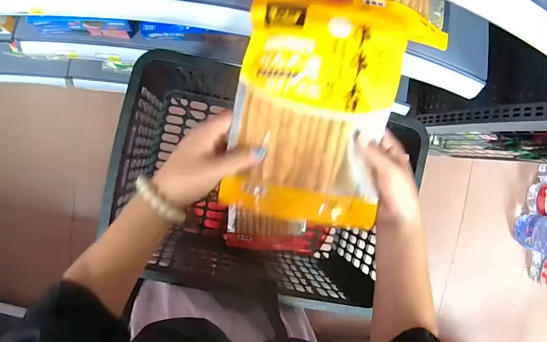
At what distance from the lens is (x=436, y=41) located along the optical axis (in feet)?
1.63

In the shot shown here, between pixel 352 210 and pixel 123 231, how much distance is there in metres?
0.23

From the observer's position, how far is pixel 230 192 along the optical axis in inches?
15.24

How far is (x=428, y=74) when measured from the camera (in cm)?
61.3

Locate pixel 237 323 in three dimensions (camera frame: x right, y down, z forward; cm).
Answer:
(-4.5, 19.4, 45.2)

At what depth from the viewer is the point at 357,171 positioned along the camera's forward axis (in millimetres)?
391

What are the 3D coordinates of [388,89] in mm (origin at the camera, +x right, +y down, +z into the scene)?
(123, -88, 387)

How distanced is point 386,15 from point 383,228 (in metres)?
0.24

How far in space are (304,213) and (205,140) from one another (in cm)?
12.4

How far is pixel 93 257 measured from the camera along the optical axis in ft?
1.05

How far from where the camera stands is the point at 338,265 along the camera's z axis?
2.774 ft

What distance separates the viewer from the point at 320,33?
0.37 metres

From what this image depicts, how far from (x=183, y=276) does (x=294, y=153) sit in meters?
0.31

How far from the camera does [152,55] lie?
1.781ft

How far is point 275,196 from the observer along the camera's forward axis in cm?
37.9

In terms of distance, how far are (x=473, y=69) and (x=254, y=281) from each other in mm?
497

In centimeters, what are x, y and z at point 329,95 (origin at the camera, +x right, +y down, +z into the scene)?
(5.6, -7.6, 37.2)

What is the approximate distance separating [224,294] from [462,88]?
52.2cm
